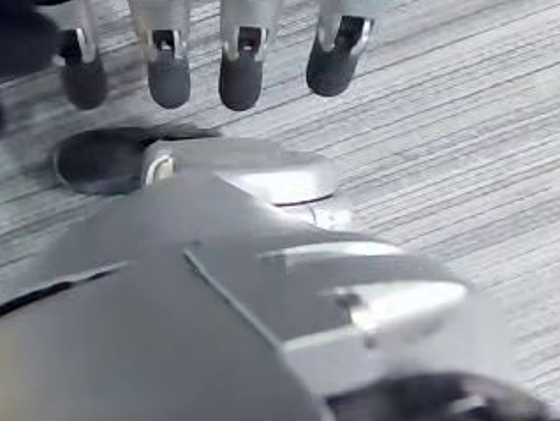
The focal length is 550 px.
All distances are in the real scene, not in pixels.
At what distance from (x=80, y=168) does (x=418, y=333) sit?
1.373 feet

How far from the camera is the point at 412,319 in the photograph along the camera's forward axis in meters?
0.14

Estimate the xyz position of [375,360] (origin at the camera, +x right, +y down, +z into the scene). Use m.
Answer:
(0.018, 0.029, 0.120)

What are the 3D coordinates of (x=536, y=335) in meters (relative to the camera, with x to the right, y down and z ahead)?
(0.279, 0.136, 0.709)

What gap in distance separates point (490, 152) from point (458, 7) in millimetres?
160

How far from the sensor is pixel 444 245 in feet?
2.18

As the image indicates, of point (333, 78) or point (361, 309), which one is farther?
point (333, 78)

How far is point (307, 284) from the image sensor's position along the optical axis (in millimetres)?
141

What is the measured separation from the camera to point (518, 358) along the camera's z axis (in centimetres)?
70.7

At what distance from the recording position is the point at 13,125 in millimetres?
496

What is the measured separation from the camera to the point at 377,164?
2.063 ft

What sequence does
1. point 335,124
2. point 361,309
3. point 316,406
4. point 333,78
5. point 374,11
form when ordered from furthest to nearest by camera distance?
point 335,124 → point 333,78 → point 374,11 → point 361,309 → point 316,406

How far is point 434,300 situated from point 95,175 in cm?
40.6

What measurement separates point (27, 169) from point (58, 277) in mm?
404

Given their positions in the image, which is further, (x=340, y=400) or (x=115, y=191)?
(x=115, y=191)

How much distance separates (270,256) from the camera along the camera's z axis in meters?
0.15

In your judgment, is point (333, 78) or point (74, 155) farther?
point (74, 155)

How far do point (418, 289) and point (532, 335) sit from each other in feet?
2.04

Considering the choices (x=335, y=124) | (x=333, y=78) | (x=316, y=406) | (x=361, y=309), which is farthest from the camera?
(x=335, y=124)

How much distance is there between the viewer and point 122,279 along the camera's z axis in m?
0.14

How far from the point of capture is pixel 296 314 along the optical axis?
5.12 inches

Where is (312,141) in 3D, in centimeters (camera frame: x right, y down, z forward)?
(3.4, -7.4, 60.5)

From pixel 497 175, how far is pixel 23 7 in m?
0.66
